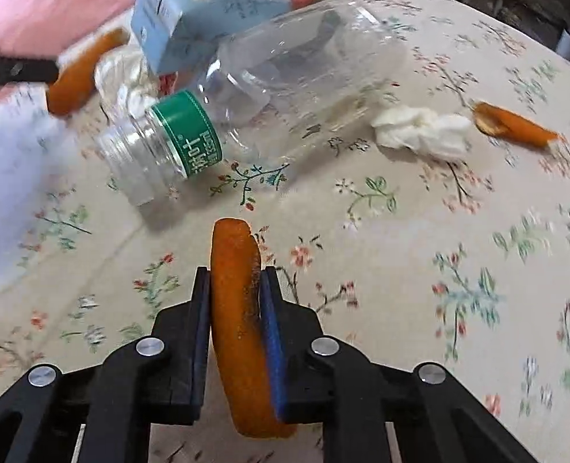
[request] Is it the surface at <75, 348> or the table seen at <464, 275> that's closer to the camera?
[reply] It looks like the surface at <75, 348> is nearer.
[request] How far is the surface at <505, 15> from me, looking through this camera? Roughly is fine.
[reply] Approximately 36 inches.
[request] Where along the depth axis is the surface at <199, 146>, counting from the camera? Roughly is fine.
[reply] About 6 inches from the camera.
